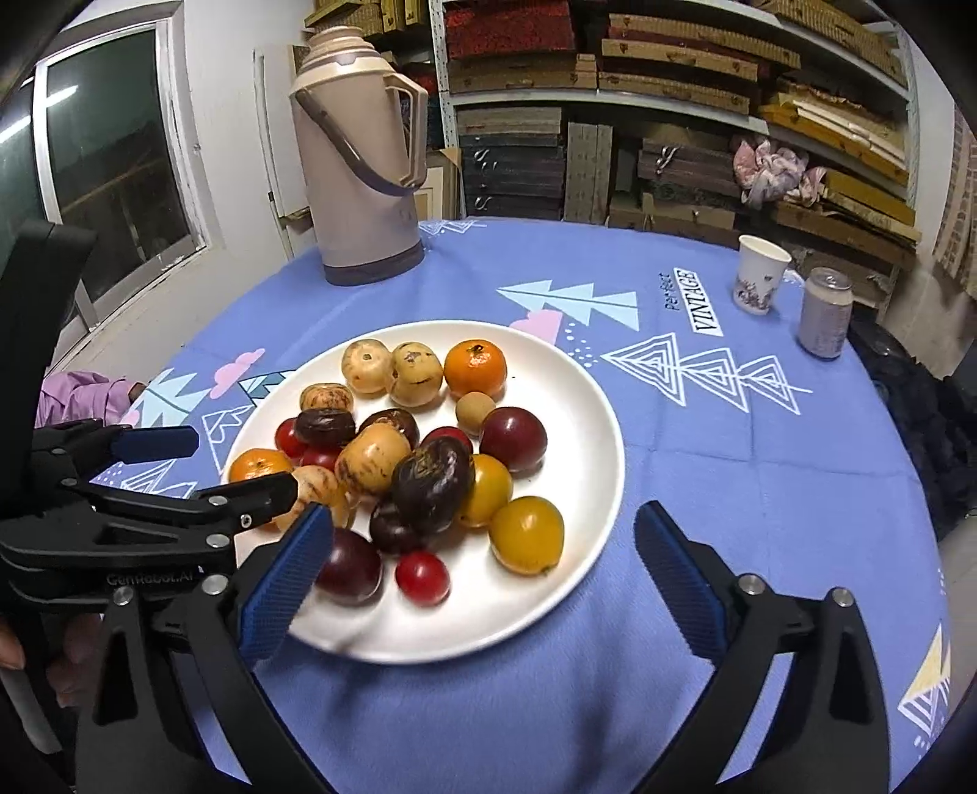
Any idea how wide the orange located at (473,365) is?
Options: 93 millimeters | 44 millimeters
44 millimeters
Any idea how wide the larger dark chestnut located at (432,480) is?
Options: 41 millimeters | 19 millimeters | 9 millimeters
41 millimeters
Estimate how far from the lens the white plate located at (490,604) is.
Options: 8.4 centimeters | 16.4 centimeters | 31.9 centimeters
16.4 centimeters
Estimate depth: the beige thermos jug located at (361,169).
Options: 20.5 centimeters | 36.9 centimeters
36.9 centimeters
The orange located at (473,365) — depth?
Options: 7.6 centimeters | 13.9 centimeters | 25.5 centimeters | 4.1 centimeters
25.5 centimeters
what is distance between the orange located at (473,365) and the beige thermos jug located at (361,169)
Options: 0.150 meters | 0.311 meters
0.311 meters
